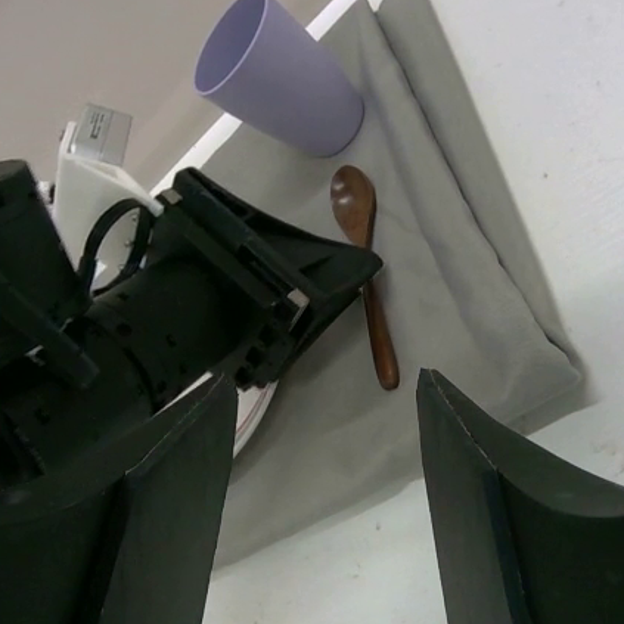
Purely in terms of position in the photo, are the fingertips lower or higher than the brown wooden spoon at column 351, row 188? lower
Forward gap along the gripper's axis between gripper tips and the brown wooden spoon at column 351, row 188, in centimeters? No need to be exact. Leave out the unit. 22
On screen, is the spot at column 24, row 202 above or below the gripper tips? above
